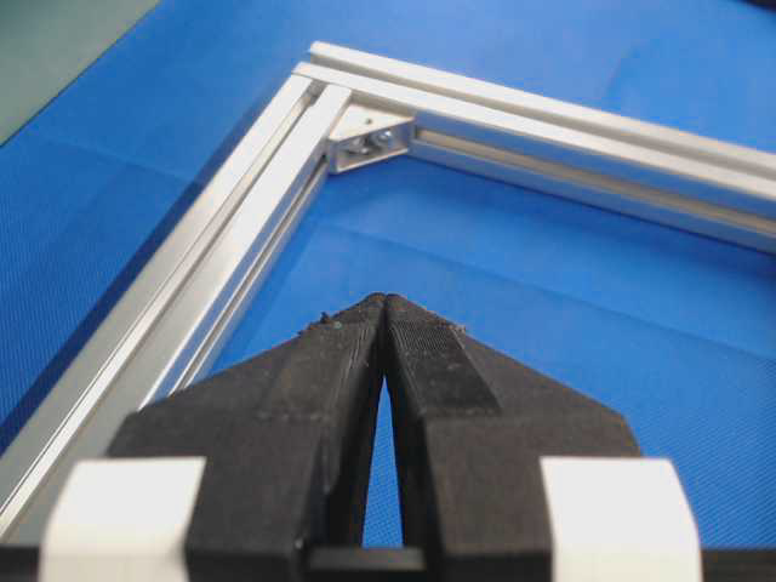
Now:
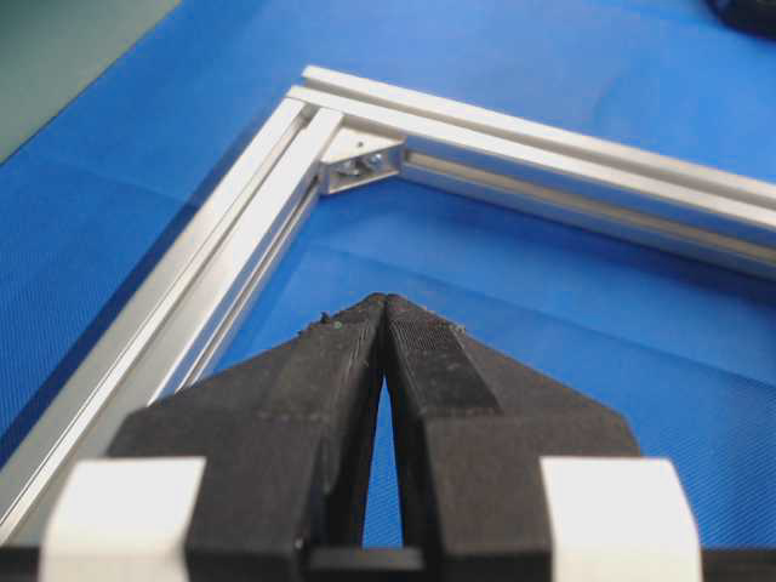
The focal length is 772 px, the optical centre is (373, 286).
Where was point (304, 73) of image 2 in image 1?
[311, 49]
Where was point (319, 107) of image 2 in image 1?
[326, 83]
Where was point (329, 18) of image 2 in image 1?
out of view
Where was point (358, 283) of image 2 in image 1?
[367, 263]
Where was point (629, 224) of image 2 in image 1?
[646, 202]
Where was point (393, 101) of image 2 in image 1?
[402, 77]
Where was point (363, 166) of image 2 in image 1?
[372, 144]
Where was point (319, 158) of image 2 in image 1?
[327, 136]
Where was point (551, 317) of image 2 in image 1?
[565, 297]
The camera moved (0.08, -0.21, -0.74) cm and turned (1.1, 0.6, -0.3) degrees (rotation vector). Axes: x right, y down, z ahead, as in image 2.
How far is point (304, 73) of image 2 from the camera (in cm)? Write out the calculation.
Match in image 1: (311, 49)
Lens distortion: small
Corrected for the turn = (311, 49) rotated by (-1.1, -0.6, 0.3) degrees = (304, 65)
Shift in y = 65 - 73 = -8 px, too small to triangulate
Depth: about 37.6 cm
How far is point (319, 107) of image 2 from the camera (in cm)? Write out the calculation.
Match in image 1: (326, 83)
Lens distortion: small
Corrected for the turn = (326, 83) rotated by (-1.1, -0.6, 0.3) degrees = (319, 98)
Shift in y = 98 - 107 = -9 px, too small to triangulate
Depth: about 35.9 cm
